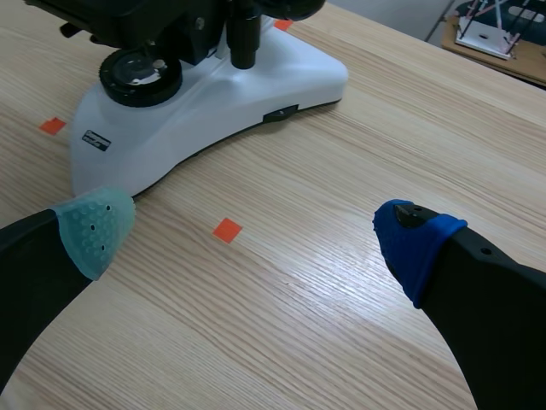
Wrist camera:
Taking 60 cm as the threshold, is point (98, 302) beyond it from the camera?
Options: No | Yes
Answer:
No
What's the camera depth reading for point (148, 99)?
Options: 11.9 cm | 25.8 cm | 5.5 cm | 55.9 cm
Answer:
25.8 cm
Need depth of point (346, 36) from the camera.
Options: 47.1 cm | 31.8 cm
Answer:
47.1 cm
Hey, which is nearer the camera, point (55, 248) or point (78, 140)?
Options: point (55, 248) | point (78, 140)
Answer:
point (55, 248)
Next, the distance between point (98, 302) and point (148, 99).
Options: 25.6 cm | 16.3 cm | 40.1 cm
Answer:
16.3 cm
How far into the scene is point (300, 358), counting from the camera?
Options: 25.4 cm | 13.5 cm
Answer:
25.4 cm
